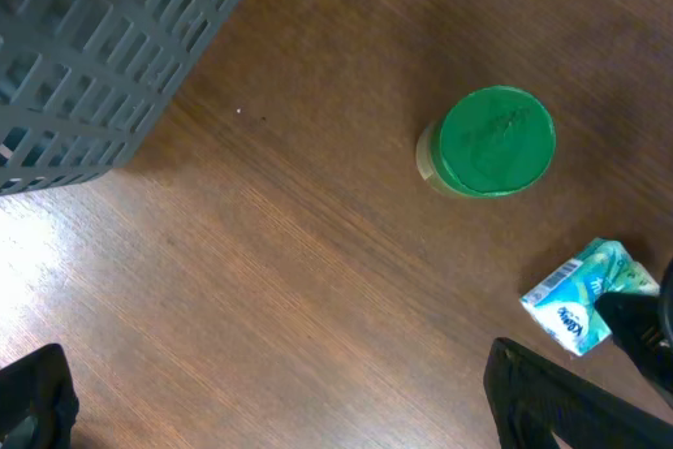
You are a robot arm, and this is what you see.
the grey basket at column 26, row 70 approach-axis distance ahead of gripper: 4.8in
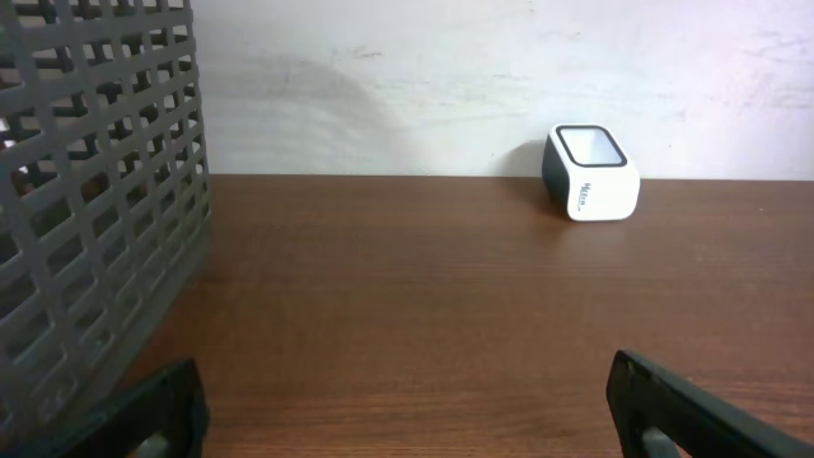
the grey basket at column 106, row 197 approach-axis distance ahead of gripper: 6.1in
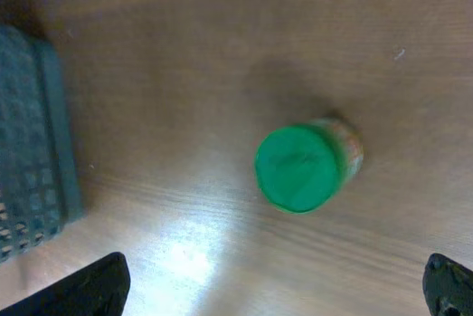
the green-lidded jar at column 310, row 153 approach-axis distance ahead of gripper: 4.6in
